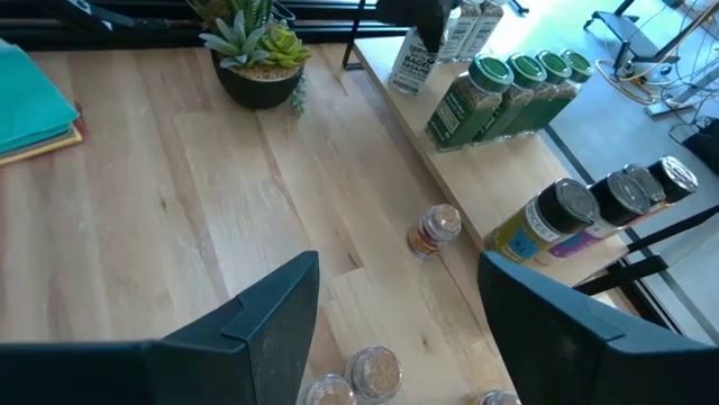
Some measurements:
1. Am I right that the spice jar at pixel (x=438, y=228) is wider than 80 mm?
no
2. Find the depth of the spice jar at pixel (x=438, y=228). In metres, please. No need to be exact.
0.36 m
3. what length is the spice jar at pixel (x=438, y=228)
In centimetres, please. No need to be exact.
7 cm
